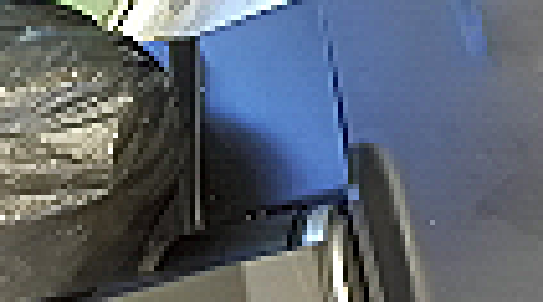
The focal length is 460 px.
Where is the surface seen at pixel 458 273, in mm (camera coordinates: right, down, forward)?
(154, 101, 376)

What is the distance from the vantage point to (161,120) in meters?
0.393

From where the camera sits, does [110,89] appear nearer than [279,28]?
Yes

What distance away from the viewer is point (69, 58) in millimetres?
360

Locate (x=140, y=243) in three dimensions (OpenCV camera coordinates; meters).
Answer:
(-0.104, 0.074, 0.394)

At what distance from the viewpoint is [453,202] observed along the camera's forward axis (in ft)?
1.284

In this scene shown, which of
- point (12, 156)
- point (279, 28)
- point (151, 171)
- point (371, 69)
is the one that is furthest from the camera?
point (279, 28)

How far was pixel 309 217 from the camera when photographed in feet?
1.196

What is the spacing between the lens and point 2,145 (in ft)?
1.065

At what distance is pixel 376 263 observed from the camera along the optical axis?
386mm

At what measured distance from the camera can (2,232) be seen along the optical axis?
323 mm

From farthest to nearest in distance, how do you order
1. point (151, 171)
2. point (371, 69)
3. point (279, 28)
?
point (279, 28) → point (371, 69) → point (151, 171)

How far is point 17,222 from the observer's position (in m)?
0.327

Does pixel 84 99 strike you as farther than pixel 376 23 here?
No

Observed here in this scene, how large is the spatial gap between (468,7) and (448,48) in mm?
43

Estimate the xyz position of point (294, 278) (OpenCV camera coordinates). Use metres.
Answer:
(0.016, 0.086, 0.318)

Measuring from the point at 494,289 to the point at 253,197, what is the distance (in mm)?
244

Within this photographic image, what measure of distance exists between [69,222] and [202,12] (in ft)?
1.974

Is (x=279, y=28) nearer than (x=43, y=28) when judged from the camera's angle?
No

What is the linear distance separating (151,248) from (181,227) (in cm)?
5.5

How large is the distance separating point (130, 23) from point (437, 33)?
69.2cm

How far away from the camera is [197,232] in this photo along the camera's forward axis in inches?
16.26
